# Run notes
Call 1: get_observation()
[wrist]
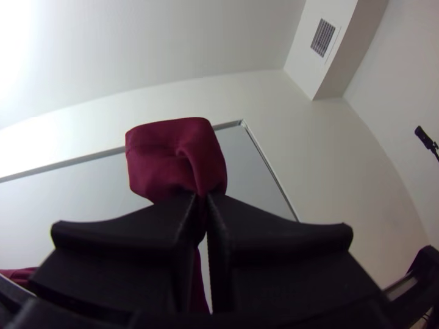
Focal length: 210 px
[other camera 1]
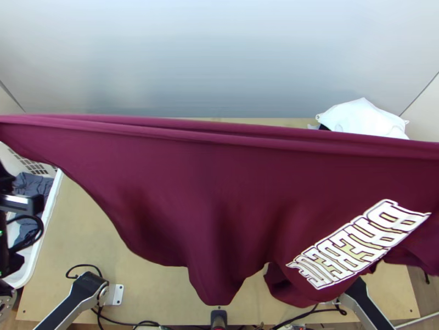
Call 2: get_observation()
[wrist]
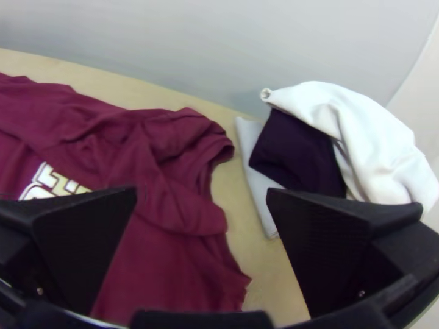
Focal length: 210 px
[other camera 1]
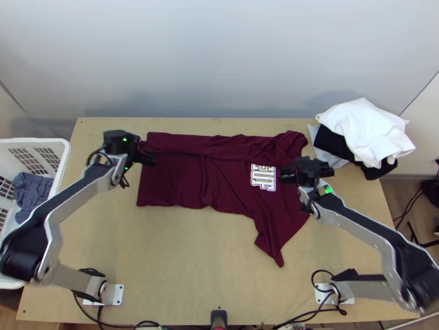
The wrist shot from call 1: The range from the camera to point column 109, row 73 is 953 millimetres.
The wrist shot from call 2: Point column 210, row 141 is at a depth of 284 millimetres.
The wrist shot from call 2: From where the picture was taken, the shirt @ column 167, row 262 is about 177 millimetres away.
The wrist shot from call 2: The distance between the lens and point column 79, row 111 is 216 millimetres.
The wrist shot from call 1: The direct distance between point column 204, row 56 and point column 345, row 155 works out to 1057 millimetres.
